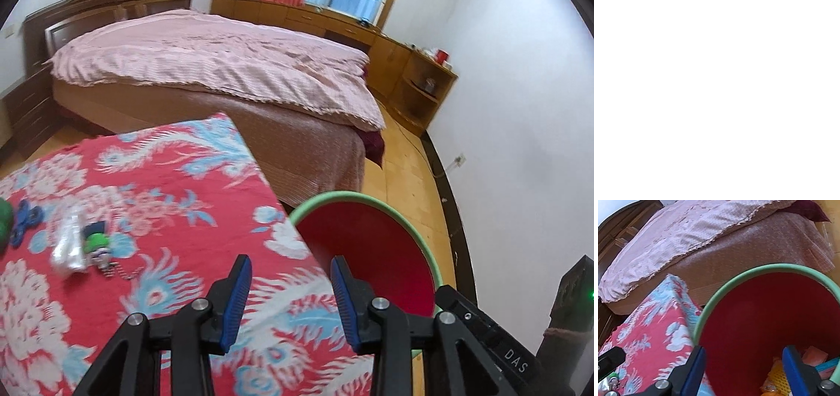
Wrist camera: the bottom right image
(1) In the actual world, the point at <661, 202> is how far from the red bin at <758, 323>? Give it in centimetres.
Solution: Looks like 323 centimetres.
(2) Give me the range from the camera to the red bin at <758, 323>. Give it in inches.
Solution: Depth: 14 inches.
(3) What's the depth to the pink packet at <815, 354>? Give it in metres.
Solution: 0.34 metres.
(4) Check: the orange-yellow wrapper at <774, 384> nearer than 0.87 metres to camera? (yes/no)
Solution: Yes
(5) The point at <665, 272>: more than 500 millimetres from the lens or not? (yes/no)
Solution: Yes
